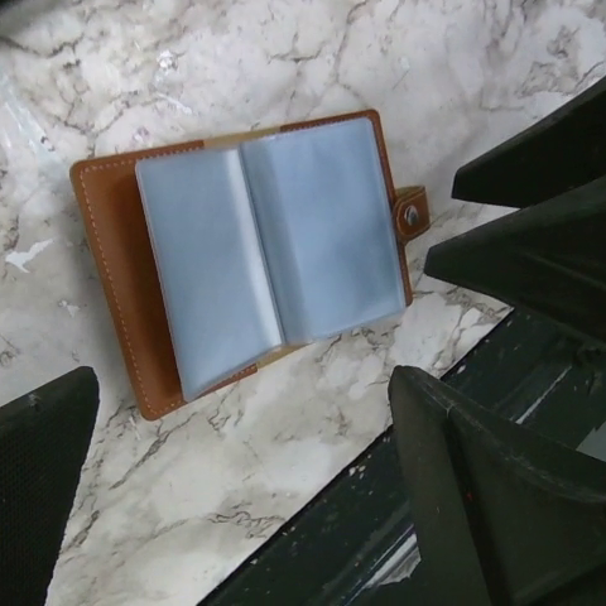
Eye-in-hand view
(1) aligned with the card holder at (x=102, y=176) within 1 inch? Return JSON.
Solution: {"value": false}
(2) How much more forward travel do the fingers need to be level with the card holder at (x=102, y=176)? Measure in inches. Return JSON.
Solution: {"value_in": 3.4}
